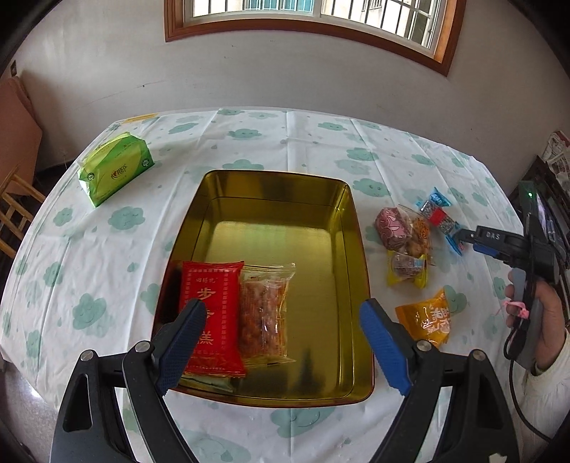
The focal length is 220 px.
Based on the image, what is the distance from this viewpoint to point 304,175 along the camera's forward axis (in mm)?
253

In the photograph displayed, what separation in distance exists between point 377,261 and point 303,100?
1083 millimetres

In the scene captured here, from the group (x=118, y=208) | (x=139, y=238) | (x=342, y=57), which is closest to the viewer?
(x=139, y=238)

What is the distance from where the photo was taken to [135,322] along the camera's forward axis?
7.28 inches

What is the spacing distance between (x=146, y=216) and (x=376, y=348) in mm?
308

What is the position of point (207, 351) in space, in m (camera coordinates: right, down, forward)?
(-0.061, 0.088, 0.153)

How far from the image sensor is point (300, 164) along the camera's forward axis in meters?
0.348

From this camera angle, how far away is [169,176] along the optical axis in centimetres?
31.2

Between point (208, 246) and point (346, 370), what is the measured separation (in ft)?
0.659

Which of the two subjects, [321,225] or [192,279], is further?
[321,225]

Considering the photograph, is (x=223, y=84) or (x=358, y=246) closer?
(x=358, y=246)

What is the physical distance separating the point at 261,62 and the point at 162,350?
121.2 centimetres

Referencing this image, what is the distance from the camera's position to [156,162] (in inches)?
13.08

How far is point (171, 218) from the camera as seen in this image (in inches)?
10.44

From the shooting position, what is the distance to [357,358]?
7.08 inches

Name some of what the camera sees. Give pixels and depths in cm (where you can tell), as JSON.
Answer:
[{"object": "orange bag", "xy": [428, 319], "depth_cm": 18.9}, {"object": "red packet", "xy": [210, 306]}, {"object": "gold tin", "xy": [281, 185], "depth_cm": 26.7}, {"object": "green tissue pack", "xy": [114, 171], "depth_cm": 26.5}, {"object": "wooden chair", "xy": [14, 210]}]

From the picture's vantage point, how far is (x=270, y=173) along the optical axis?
253 millimetres

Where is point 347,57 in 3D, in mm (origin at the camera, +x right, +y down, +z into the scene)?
(320, -928, 781)
